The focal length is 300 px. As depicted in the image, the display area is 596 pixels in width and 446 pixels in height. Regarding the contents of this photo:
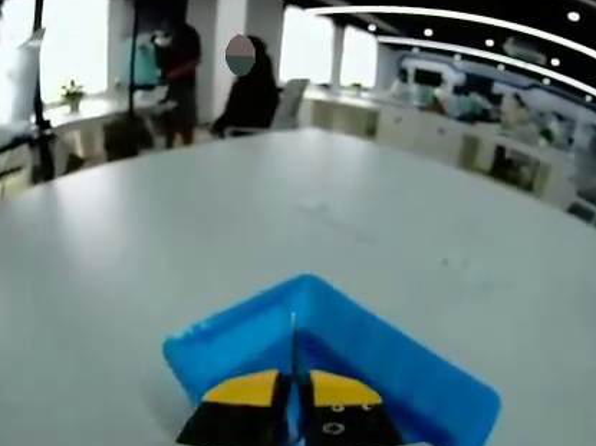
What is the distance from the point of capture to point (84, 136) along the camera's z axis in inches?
93.18

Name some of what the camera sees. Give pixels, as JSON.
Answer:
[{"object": "windows", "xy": [73, 38]}, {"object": "tweezers", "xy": [293, 342]}]

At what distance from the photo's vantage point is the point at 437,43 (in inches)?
169.58

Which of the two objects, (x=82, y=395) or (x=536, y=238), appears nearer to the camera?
(x=82, y=395)

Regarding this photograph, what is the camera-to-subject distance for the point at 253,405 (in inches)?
3.00

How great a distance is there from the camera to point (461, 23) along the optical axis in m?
3.619

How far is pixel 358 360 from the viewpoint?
207mm

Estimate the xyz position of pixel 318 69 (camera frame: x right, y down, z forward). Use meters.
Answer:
(0.361, -2.673, 4.830)

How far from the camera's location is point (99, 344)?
200mm

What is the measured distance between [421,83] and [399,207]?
15.471 ft

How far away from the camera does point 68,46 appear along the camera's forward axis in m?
2.596

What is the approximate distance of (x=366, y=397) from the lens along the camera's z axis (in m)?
0.082

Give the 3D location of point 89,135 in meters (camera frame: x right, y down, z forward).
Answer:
(-2.022, -0.856, 2.381)

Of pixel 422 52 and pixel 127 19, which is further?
pixel 422 52

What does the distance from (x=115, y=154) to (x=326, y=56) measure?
413.8 cm

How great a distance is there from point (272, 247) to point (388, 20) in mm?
5752

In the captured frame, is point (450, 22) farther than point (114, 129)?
Yes

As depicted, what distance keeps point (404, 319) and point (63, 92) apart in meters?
3.194
